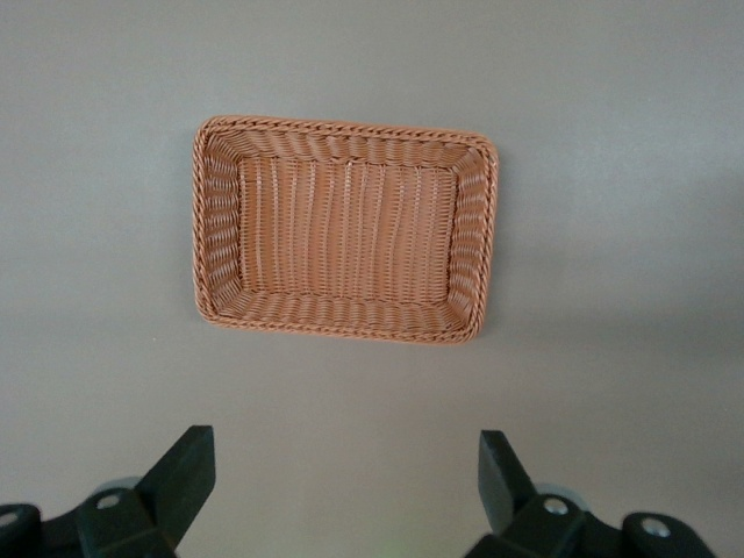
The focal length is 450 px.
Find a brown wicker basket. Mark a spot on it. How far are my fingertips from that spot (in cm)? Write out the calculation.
Where the fingertips would meet: at (347, 454), depth ≈ 16.4 cm
Brown wicker basket: at (344, 229), depth ≈ 57.7 cm
Ahead = object depth − fingertip depth = 57.7 − 16.4 = 41.3 cm
Right of the fingertips ≈ -2.9 cm
Down from the fingertips ≈ -13.2 cm
Distance = √(ahead² + right² + down²) = √(41.3² + (-2.9)² + (-13.2)²) = 43.5 cm
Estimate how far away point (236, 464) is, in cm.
63.6
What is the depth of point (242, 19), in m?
0.54
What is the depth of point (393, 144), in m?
0.52
